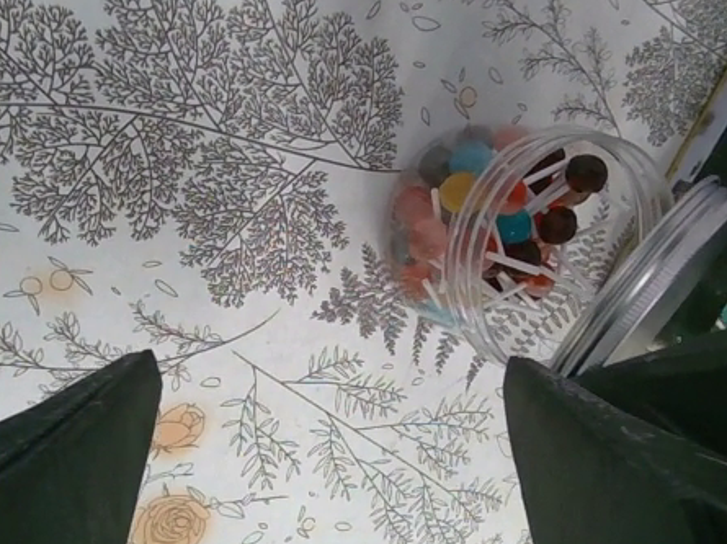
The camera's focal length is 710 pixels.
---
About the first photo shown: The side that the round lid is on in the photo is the right.
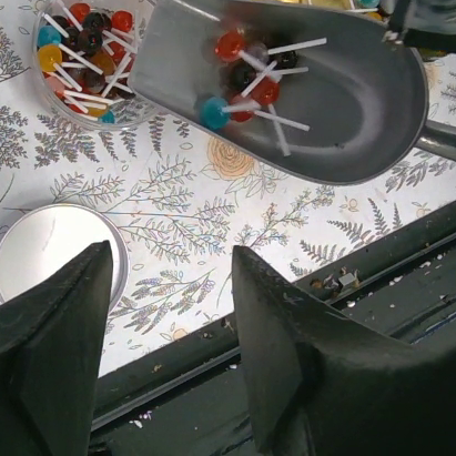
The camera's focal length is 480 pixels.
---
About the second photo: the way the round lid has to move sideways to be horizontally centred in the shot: right.
